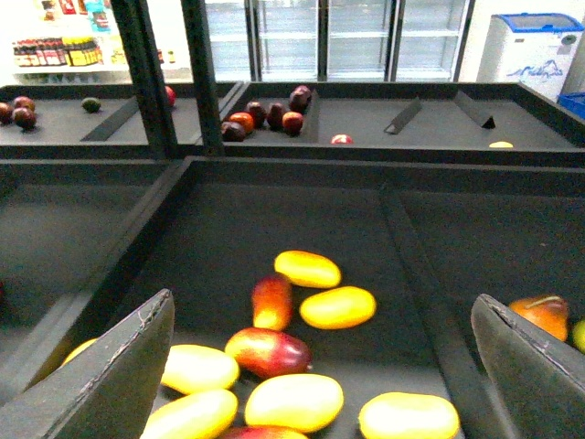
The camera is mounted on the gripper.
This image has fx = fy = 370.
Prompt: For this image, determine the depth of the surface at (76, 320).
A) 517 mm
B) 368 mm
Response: A

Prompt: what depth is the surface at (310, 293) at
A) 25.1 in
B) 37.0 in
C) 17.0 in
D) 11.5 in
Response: A

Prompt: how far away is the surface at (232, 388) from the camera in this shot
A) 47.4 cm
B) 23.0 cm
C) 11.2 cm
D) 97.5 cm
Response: A

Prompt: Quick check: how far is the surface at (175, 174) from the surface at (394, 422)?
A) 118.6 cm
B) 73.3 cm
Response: B

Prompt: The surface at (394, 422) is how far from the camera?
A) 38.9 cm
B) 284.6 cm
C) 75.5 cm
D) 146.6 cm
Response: A

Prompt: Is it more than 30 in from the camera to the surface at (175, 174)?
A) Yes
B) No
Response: A

